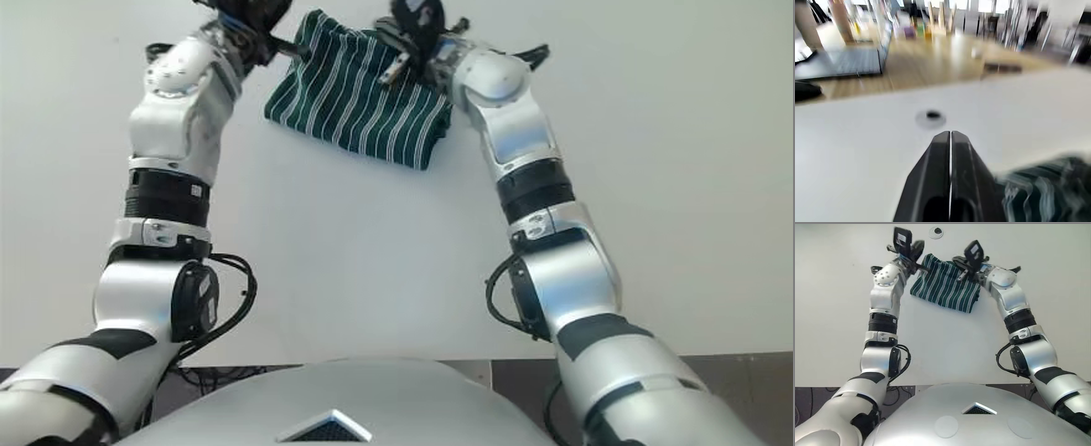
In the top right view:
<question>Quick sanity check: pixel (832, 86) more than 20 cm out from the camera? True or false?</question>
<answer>True.</answer>
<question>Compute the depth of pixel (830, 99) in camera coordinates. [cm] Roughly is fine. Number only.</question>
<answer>31</answer>
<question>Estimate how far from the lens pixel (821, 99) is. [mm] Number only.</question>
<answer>305</answer>
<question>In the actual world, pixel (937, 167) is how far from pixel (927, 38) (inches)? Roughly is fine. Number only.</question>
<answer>37</answer>
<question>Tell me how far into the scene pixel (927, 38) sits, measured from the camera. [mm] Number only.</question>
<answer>839</answer>
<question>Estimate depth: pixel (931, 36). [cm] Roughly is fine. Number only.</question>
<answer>90</answer>
